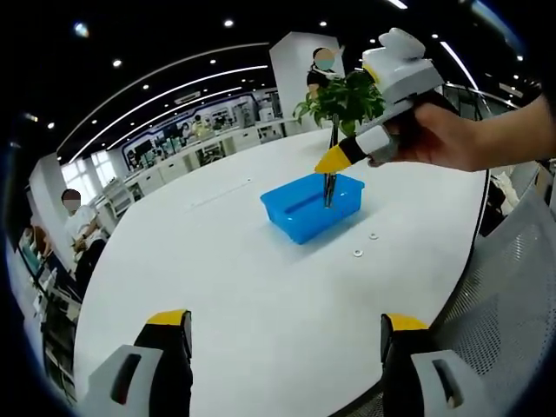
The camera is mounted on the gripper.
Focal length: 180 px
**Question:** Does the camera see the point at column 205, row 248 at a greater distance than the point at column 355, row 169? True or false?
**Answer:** false

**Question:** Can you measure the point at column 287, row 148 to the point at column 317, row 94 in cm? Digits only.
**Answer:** 31.2

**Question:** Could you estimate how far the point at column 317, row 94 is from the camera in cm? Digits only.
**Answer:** 60.4

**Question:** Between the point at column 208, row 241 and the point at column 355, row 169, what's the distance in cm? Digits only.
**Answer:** 44.3

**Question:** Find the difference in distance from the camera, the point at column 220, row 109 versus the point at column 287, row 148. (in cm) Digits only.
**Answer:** 352.0

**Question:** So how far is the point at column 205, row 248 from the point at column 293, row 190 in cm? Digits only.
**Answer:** 21.5

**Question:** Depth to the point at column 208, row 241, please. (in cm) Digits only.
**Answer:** 35.4

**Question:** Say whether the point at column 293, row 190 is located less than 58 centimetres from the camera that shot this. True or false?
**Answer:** true

